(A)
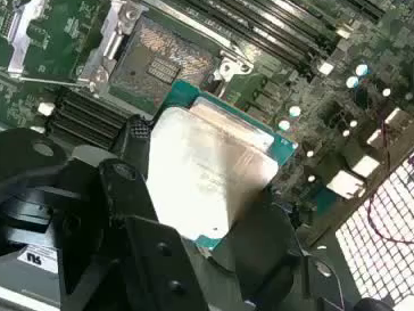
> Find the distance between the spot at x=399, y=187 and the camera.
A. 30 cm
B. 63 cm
A
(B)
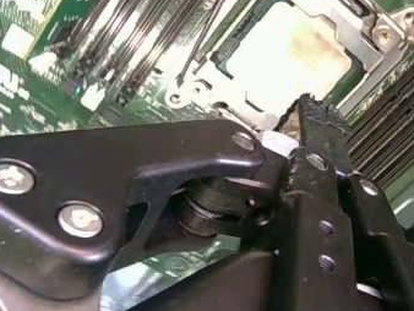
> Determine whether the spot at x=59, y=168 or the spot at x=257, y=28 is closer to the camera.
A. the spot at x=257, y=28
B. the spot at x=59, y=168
B
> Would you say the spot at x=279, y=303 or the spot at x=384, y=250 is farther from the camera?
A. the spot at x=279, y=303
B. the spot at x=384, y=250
B
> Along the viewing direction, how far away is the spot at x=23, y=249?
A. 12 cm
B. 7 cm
B
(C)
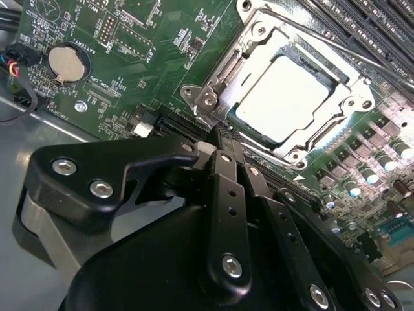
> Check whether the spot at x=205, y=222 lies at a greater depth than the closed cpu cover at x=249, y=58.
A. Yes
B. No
B
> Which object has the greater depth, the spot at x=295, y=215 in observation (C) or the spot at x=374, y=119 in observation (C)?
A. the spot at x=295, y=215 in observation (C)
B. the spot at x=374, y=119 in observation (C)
B
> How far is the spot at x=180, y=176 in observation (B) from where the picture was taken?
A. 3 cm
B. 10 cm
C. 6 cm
B
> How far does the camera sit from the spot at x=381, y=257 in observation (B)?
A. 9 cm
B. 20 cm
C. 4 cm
A
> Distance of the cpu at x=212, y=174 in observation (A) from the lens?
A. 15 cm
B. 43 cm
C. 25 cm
A
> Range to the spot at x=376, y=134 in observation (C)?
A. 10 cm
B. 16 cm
B
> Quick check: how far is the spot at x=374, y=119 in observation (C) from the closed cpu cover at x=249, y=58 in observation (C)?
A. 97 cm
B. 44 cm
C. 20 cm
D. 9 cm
D
